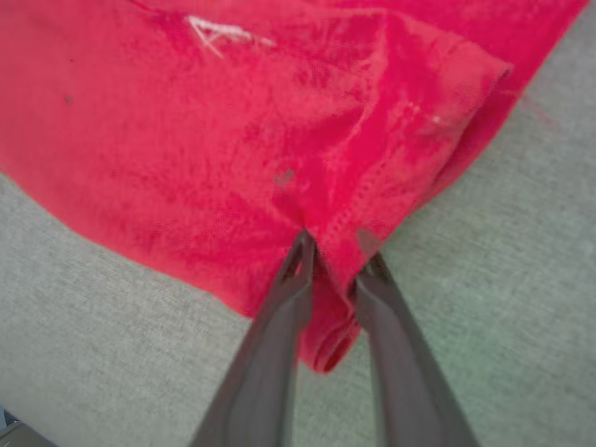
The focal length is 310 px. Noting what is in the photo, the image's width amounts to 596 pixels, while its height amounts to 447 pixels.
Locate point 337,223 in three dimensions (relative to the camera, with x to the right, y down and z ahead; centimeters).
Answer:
(1.1, 0.0, 8.6)

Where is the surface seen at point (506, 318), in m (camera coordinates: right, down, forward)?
(0.064, 0.029, 0.086)

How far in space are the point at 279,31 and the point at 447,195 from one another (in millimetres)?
68

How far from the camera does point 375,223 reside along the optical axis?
0.083 metres

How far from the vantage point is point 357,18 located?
3.11 inches

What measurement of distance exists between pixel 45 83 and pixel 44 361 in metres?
0.113

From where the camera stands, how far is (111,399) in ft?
0.426

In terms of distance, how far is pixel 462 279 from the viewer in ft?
0.289

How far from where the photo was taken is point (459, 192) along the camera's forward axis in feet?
0.281

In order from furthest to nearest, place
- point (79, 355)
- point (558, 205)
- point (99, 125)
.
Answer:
point (79, 355), point (99, 125), point (558, 205)

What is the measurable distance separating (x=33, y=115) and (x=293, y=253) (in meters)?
0.104

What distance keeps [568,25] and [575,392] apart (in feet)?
0.359

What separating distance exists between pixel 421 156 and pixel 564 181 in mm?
46

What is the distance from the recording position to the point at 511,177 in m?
0.082

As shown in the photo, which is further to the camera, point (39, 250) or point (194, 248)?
point (39, 250)

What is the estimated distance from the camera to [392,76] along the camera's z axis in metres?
0.078

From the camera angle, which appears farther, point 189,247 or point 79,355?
point 79,355

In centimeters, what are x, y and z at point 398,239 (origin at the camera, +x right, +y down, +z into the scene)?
(3.1, 0.5, 9.1)

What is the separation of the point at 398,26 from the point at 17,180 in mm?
142

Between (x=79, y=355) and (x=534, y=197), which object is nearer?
(x=534, y=197)

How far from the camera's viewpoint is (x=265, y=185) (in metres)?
0.095

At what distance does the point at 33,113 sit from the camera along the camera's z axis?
0.110 m

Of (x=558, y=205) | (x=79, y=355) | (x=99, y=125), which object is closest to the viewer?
(x=558, y=205)
